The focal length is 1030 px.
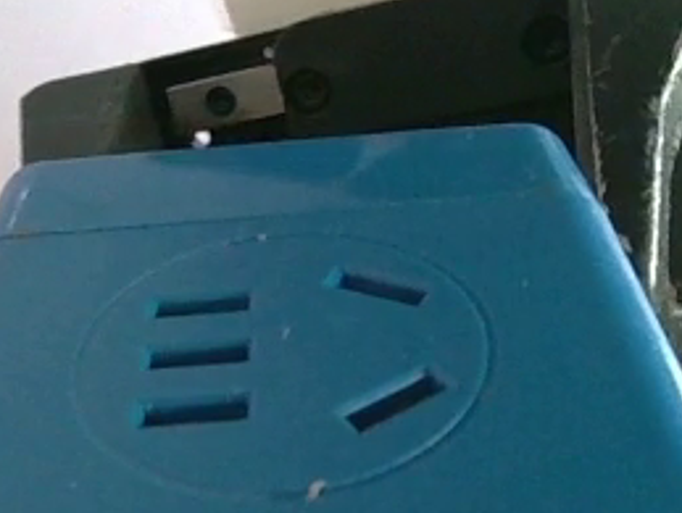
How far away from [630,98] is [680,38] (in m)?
0.01

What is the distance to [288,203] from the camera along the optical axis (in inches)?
3.61

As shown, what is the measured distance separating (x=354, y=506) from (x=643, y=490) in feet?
0.06

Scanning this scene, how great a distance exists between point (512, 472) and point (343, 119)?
0.368ft

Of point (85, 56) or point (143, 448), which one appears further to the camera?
point (85, 56)

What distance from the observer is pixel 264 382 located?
72mm

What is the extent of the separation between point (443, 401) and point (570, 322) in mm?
12

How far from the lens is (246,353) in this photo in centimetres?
7.7

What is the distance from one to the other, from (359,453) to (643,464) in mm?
18

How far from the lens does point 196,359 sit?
0.08 metres

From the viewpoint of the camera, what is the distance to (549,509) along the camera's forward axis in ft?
0.20

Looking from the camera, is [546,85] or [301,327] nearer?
[301,327]

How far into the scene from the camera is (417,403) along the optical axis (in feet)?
0.23

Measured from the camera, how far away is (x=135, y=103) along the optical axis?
0.17 meters

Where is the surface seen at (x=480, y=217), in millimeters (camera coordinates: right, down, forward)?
(12, -3, 88)

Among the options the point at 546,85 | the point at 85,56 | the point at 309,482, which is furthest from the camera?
the point at 85,56

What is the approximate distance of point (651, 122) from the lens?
0.12 metres

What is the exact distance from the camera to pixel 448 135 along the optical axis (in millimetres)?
100

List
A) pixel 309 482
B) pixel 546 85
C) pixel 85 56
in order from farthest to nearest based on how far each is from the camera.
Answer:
pixel 85 56, pixel 546 85, pixel 309 482

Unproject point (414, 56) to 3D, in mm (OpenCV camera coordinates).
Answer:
(12, -31, 167)

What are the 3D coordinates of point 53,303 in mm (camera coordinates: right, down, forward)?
(-23, 4, 81)
